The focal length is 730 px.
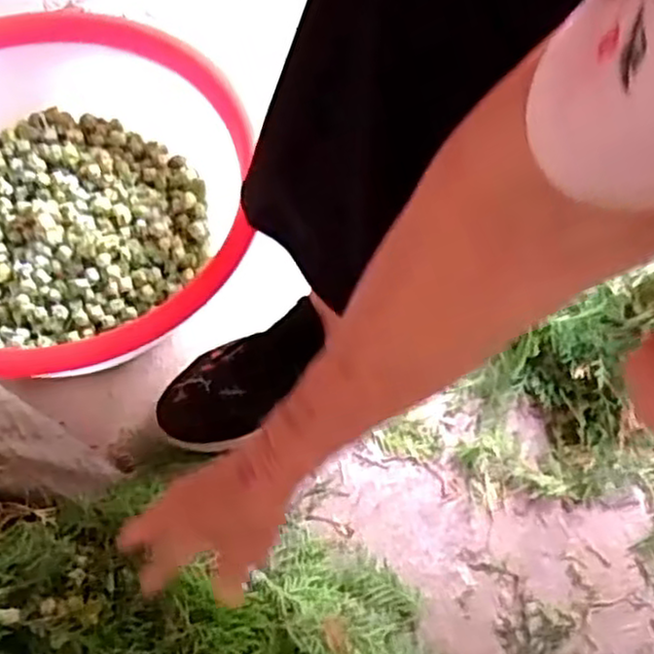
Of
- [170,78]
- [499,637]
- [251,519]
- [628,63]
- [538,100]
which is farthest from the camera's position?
[170,78]

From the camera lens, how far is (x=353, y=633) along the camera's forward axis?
52.6cm

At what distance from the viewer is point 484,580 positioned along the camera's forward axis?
1.881ft

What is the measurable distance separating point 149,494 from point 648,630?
397mm

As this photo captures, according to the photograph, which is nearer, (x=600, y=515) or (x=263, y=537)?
(x=263, y=537)

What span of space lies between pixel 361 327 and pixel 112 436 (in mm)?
334

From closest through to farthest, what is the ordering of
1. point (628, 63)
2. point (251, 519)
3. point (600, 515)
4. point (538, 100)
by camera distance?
point (628, 63) < point (538, 100) < point (251, 519) < point (600, 515)

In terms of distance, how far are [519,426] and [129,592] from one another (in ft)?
1.155

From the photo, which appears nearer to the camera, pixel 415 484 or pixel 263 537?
pixel 263 537

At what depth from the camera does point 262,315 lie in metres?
0.601

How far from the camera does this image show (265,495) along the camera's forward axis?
39.3cm

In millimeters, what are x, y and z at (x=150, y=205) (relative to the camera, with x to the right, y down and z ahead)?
(-161, -108, 661)

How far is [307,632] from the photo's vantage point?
1.669 ft

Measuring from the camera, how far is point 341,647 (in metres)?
0.509

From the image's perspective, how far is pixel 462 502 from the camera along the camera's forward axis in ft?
1.972

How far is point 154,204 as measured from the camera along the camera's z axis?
0.665 metres

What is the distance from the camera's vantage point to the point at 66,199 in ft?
2.133

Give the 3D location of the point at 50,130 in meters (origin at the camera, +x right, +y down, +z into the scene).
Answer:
(-0.265, -0.186, 0.695)

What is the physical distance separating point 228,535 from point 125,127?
0.462 meters

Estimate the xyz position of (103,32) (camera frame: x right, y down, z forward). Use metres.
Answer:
(-0.202, -0.261, 0.666)

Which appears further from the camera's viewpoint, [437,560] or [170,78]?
[170,78]

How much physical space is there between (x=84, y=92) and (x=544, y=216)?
1.775 feet

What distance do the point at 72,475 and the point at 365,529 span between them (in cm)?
23.9
